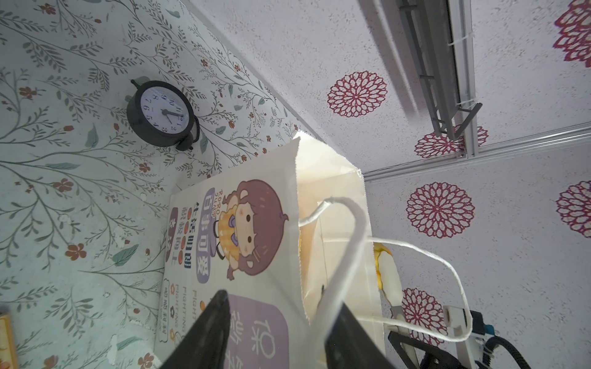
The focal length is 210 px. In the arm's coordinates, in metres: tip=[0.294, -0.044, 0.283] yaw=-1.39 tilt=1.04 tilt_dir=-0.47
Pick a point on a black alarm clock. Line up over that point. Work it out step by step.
Black alarm clock: at (161, 117)
Where the gripper would land: (125, 268)
Gap right in the image: about 0.002 m
Gap up in the image: about 0.203 m
Image right, in the arm's axes = (cos(yaw), sin(yaw)) = (cos(-1.39), sin(-1.39)) = (0.180, -0.984)
Image up, in the arm's axes = (-sin(yaw), cos(yaw)) = (0.984, 0.180)
Move = gap right * image right + gap up * image up = 0.002 * (0.180, -0.984) + 0.203 * (0.984, 0.180) = (0.200, 0.035) m
New position = tip + move = (0.294, -0.044) + (0.200, 0.035) = (0.494, -0.009) m
Distance to move = sqrt(0.200^2 + 0.035^2) = 0.203 m
Lined up already (within 0.02 m)? 0.203 >= 0.02, so no
